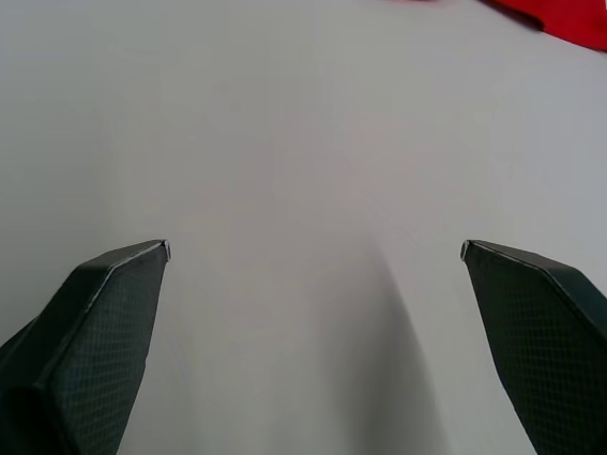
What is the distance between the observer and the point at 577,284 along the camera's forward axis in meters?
0.066

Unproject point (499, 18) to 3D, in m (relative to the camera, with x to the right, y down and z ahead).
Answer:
(0.134, -0.143, 0.287)

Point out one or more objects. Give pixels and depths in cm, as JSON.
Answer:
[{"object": "t-shirt", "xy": [540, 2], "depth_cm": 28.0}]

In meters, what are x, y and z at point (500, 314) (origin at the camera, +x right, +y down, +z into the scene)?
(0.039, 0.017, 0.083)

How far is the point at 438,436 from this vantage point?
0.329 ft

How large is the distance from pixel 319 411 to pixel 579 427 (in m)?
0.054

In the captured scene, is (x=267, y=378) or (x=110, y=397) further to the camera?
(x=267, y=378)

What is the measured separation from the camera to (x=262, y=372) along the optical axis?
100 mm

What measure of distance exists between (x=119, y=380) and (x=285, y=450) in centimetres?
4.2

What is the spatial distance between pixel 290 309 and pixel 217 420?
0.033m

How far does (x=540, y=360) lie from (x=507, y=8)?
12.00 inches

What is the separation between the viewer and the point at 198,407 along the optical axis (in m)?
0.090

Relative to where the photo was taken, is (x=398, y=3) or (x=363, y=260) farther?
(x=398, y=3)

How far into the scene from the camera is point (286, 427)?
0.310ft

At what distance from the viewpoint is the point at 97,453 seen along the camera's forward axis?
0.063m

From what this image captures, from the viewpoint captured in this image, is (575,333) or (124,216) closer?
(575,333)

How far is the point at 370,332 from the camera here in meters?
0.113

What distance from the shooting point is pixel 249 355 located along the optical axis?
3.97 inches
